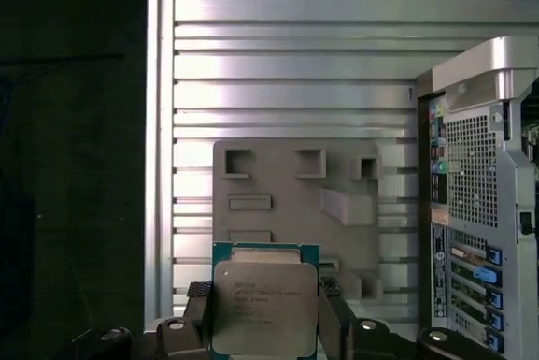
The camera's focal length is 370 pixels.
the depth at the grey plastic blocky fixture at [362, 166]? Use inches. 18.8 in.
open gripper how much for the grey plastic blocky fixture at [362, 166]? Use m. 0.040 m.
